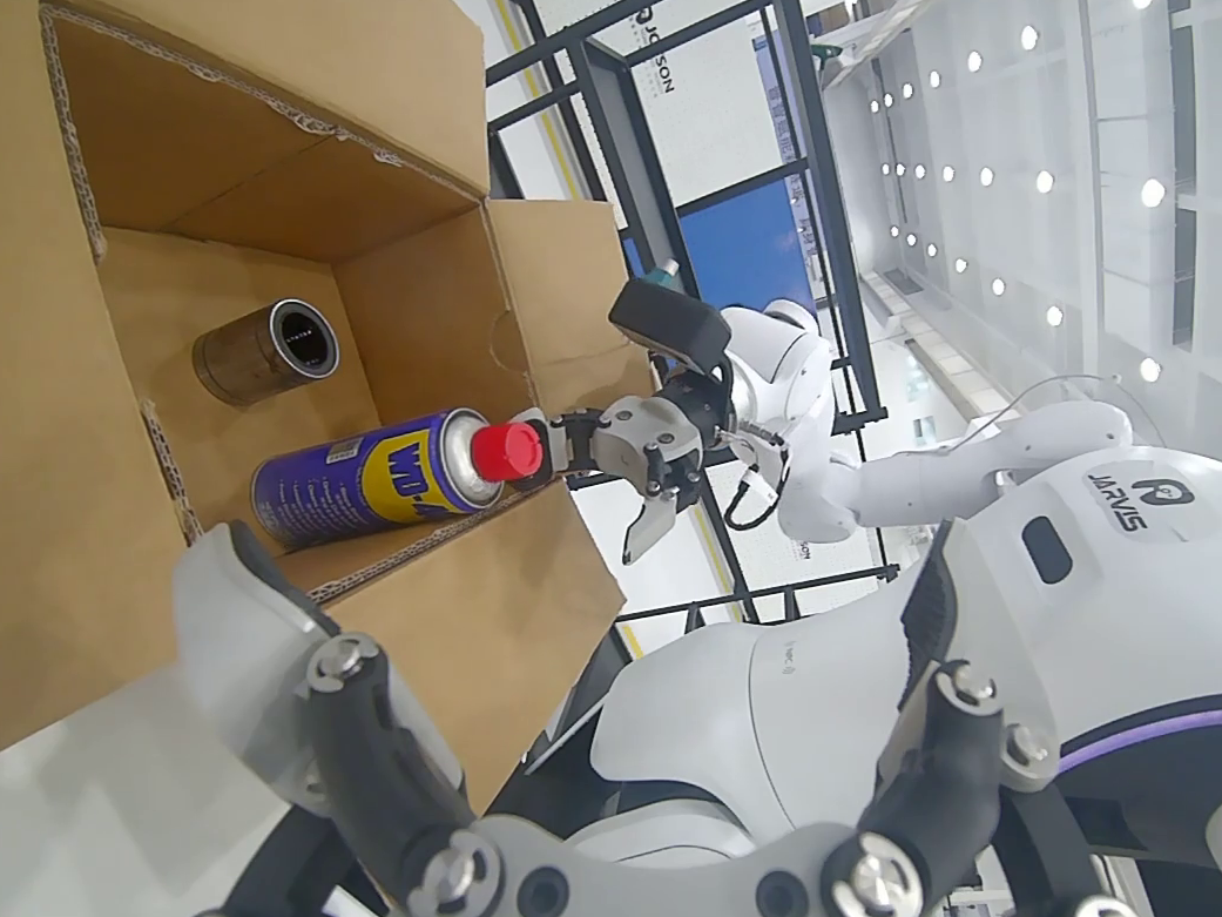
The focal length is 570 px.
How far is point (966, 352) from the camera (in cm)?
559.9
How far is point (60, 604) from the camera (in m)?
0.134
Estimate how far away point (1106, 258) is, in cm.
403.8
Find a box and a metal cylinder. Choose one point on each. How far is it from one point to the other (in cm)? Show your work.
Box: at (230, 105), depth ~ 24.9 cm
Metal cylinder: at (282, 346), depth ~ 32.7 cm
Gap in the image plane ~ 9.8 cm
Depth gap = 32.7 - 24.9 = 7.8 cm
Distance = sqrt(gap in the image plane**2 + depth gap**2) = sqrt(9.8**2 + 7.8**2) = 12.5 cm
